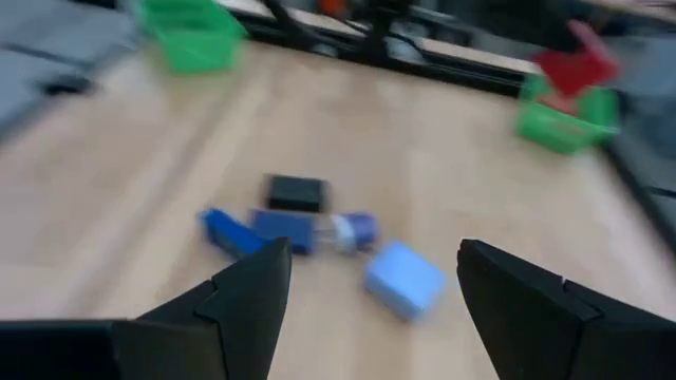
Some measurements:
Operator: I want to know how far the red plug-shaped block at (578, 70) is from the camera. Roughly is fine.
Robot: 298 millimeters
Operator: In the image from the wrist camera, what shift lines the gripper up on the red plug-shaped block at (578, 70)? Roughly is fine.
Robot: Right 199 millimeters / up 52 millimeters
